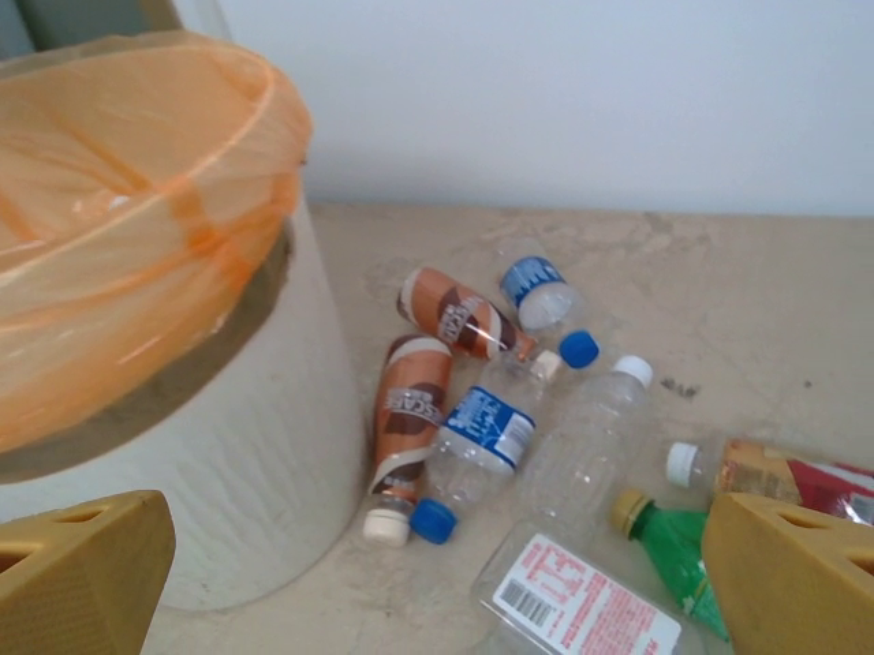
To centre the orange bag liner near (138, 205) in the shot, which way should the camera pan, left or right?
left
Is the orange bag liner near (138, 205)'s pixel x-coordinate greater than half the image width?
no
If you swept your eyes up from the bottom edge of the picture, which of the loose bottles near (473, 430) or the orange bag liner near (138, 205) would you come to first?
the loose bottles
